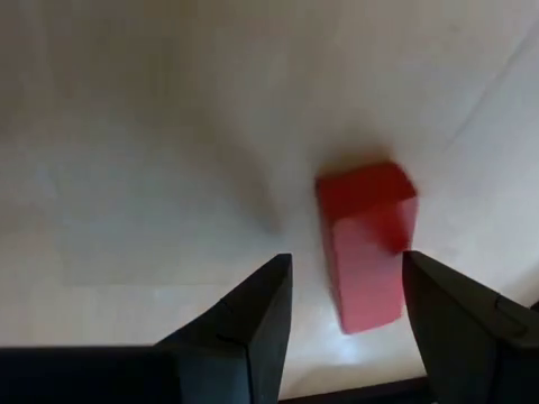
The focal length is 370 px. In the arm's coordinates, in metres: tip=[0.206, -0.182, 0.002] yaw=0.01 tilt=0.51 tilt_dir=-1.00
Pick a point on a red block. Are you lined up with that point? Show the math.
Red block: at (364, 244)
Going straight down, the gripper lands at: (342, 266)
Offset right in the image ~ 0.005 m
Offset up in the image ~ 0.010 m
Image right, in the arm's axes = (cos(yaw), sin(yaw)) = (cos(0.01), sin(0.01)) = (1.000, 0.010)
Image up, in the arm's axes = (-sin(yaw), cos(yaw)) = (-0.010, 1.000)
Move = offset right * image right + offset up * image up = 0.005 * (1.000, 0.010) + 0.010 * (-0.010, 1.000) = (0.005, 0.010) m
Target = tip + move = (0.206, -0.182) + (0.005, 0.010) = (0.211, -0.172) m
Distance to move = sqrt(0.005**2 + 0.010**2) = 0.011 m
Lined up (within 0.02 m)? 0.011 < 0.02, so yes
